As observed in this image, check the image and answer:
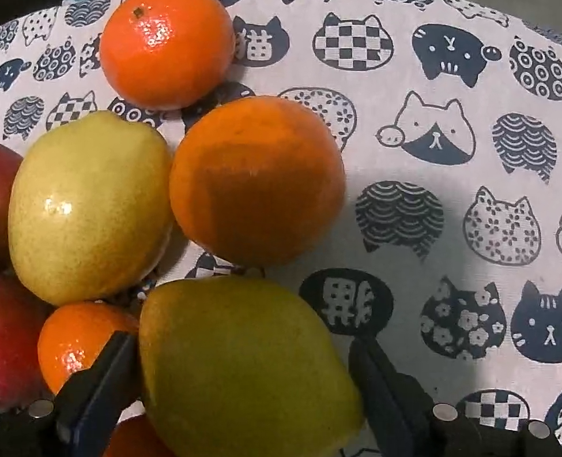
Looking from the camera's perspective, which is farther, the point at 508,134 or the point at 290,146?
the point at 508,134

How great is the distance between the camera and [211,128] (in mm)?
117

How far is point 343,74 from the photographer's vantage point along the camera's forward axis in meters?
0.168

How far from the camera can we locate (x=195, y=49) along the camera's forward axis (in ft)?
0.453

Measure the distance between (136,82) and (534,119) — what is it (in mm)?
199

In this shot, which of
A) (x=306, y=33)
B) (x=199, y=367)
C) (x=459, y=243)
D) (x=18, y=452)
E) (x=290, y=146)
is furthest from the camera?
(x=306, y=33)

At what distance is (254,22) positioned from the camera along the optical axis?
0.176 m

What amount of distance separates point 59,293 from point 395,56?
0.188m

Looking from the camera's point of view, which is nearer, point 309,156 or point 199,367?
point 199,367

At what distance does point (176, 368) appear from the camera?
0.089m

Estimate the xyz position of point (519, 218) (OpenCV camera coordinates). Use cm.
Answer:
(11.4, -0.6, 14.2)

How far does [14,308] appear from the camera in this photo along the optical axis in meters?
0.115

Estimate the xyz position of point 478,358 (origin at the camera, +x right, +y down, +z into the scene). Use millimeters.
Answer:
(85, 53, 127)

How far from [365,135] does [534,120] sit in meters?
0.097

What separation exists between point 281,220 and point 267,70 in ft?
0.335

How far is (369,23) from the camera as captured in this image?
0.527 ft

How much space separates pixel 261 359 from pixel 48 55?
0.848 feet

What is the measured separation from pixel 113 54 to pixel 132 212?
8.2 centimetres

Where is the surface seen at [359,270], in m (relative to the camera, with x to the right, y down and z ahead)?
(0.034, 0.018, 0.148)

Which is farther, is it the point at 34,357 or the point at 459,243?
the point at 459,243

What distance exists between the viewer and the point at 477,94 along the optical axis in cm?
15.3

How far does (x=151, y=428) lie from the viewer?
0.104 meters

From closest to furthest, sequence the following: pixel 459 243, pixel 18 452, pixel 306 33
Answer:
1. pixel 18 452
2. pixel 459 243
3. pixel 306 33
